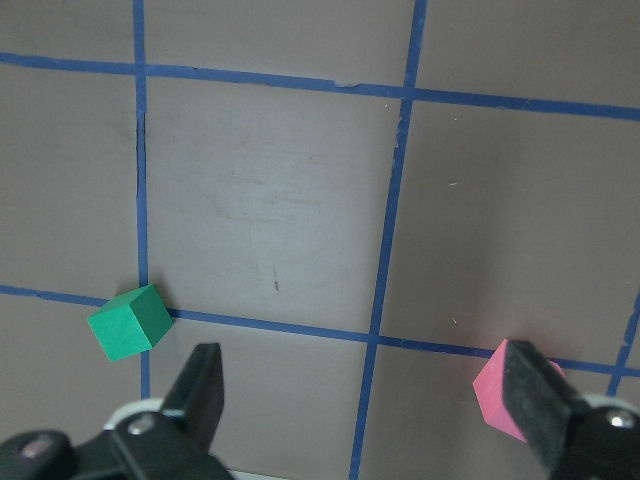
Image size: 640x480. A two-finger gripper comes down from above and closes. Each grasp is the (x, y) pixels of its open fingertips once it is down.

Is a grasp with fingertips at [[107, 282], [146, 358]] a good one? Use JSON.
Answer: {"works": true}

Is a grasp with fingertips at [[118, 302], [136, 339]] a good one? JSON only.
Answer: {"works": false, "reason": "too_narrow"}

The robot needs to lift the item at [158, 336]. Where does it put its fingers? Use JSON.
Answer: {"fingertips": [[118, 282], [147, 354]]}

